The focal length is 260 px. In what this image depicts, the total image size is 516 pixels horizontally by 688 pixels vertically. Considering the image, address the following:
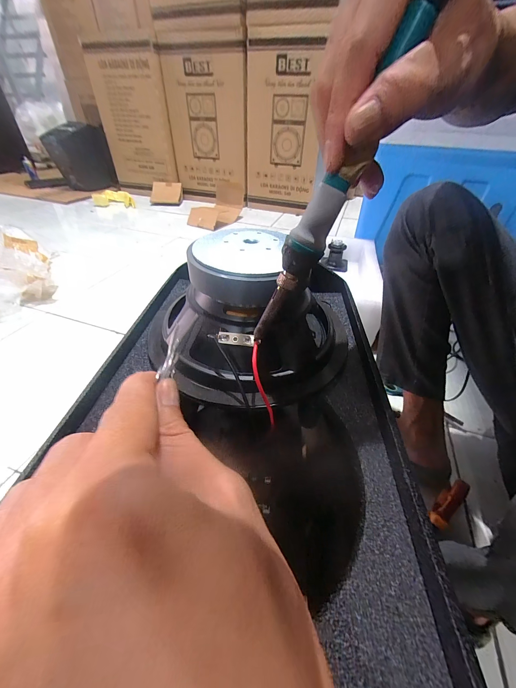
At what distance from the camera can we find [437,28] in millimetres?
115

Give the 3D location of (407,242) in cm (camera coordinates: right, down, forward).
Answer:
(22.8, -15.4, 39.9)

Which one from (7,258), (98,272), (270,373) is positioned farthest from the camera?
(98,272)

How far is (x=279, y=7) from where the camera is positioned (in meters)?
1.36

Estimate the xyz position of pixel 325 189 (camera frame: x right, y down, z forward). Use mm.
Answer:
(37, -84, 142)

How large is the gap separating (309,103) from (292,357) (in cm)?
190.5

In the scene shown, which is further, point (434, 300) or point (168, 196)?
point (168, 196)

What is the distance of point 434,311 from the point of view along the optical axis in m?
0.41

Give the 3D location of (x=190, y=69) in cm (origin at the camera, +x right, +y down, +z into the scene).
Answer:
(-39.0, -158.7, 150.8)

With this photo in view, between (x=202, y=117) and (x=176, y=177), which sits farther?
(x=176, y=177)

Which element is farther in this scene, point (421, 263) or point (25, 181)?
point (25, 181)

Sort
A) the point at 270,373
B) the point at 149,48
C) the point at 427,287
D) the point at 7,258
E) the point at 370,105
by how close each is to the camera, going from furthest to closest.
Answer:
the point at 149,48 > the point at 7,258 > the point at 427,287 > the point at 270,373 > the point at 370,105

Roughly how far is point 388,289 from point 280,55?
69.15 inches

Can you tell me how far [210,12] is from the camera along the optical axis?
1332 millimetres

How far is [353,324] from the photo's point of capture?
0.955 ft

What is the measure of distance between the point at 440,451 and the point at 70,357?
2.926ft

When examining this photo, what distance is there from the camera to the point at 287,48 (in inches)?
55.34

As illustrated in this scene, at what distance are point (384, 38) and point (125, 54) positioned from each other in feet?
7.03

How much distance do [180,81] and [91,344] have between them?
1.76 m

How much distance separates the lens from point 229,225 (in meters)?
1.57

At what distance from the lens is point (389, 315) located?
461 millimetres

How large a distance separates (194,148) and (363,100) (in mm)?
2019

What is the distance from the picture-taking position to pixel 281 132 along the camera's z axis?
155.8 centimetres
